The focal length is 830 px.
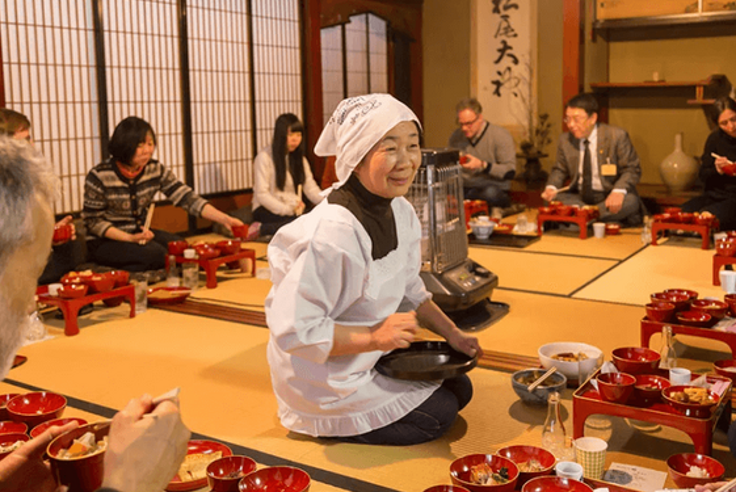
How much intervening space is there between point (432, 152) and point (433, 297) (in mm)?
699

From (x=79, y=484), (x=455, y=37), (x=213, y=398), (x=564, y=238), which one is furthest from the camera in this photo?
(x=455, y=37)

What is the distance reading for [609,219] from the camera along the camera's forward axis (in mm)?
6814

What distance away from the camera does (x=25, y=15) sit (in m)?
5.75

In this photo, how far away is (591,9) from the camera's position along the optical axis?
27.5 feet

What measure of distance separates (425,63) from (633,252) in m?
4.69

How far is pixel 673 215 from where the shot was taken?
6089 millimetres

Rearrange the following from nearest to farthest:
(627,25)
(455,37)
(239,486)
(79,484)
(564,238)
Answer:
(79,484)
(239,486)
(564,238)
(627,25)
(455,37)

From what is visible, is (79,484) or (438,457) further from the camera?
(438,457)

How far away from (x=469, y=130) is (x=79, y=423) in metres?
5.58

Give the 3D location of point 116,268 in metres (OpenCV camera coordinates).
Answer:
(-1.54, 0.14, 5.13)

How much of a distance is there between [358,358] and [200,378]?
1018mm

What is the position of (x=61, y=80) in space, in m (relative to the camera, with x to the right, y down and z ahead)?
(-2.22, -1.19, 6.06)

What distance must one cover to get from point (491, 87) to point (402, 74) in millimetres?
1117

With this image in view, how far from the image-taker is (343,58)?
29.1 feet

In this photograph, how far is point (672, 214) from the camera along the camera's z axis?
20.1 feet

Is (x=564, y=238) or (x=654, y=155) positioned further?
(x=654, y=155)

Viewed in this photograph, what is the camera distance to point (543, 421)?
2930mm

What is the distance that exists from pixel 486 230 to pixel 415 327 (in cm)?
380

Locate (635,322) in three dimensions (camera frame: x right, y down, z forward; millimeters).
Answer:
(1310, 372, 4048)

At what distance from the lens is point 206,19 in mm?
7195

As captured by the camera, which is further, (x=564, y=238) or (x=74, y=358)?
(x=564, y=238)

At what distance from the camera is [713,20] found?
7.71m
